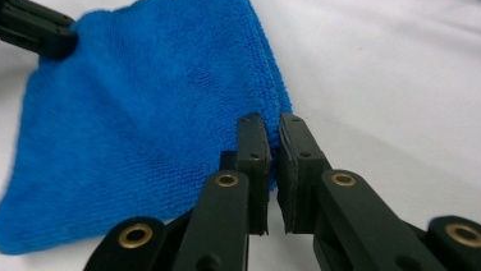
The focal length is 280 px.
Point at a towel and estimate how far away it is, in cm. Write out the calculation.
Location: (133, 108)
Endpoints: (13, 171), (270, 49)
Apparent size = √((270 - 13)² + (171 - 49)²) = 284 px
Physical size ≈ 16.0 cm
Depth = focal length × physical size / apparent size = 280 × 16.0 / 284 = 15.8 cm
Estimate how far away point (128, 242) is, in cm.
5.4
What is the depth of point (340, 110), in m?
0.14
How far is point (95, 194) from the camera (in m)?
0.12
